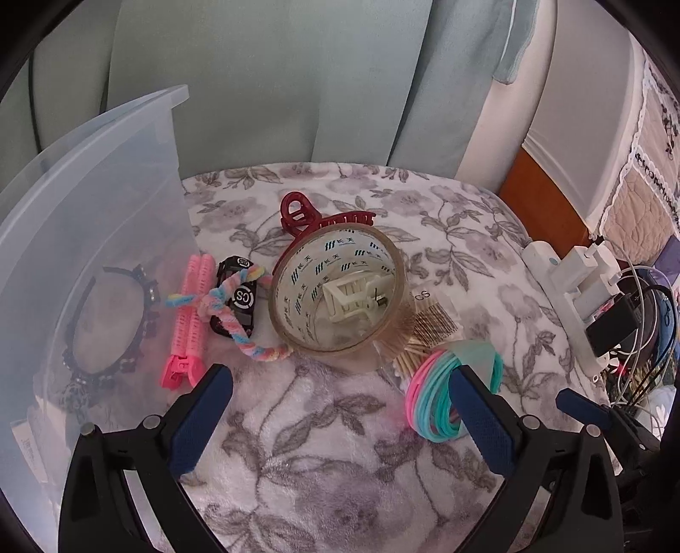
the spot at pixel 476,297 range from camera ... 23.3 cm
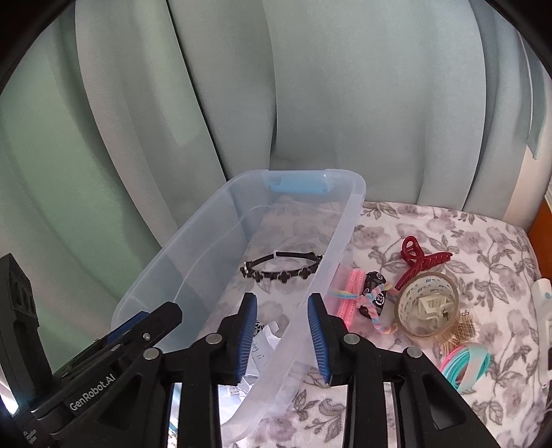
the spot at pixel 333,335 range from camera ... 7.8 cm
